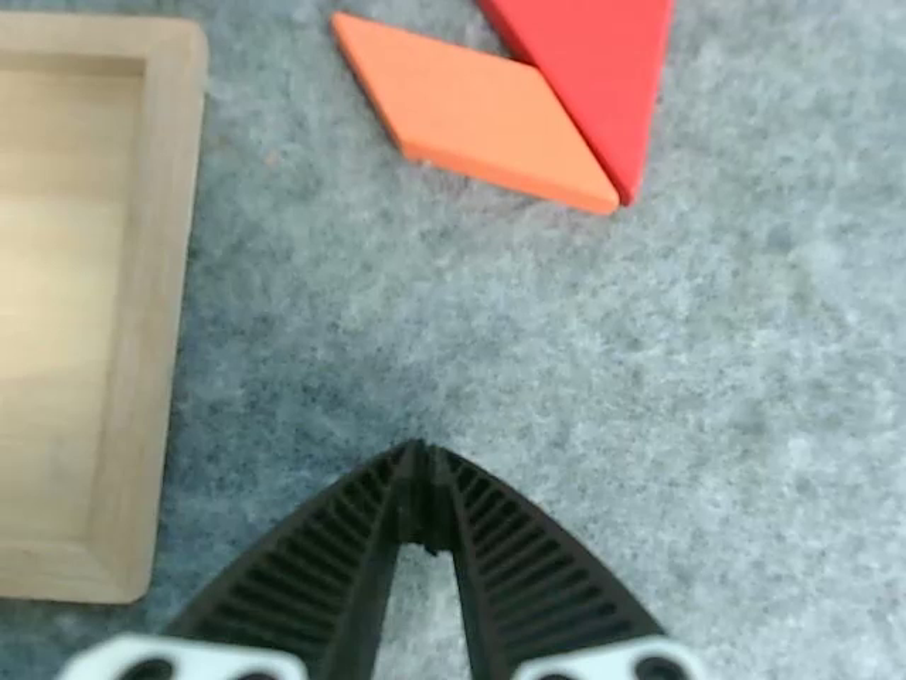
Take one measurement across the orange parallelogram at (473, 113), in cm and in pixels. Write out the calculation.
Physical size ≈ 2.6 cm
Opposite edges: (457, 171), (491, 56)
Size in the image = √((491 − 457)² + (171 − 56)²) = 120 px
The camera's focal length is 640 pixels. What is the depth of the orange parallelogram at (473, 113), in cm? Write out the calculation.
Distance from the camera = focal length × physical size / size in the image = 640 × 2.6 / 120 = 13.9 cm
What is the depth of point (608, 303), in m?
0.14
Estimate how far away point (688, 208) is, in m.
0.14
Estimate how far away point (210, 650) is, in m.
0.07
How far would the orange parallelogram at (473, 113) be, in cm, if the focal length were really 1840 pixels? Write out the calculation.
Distance from the camera = focal length × physical size / size in the image = 1840 × 2.6 / 120 = 39.9 cm
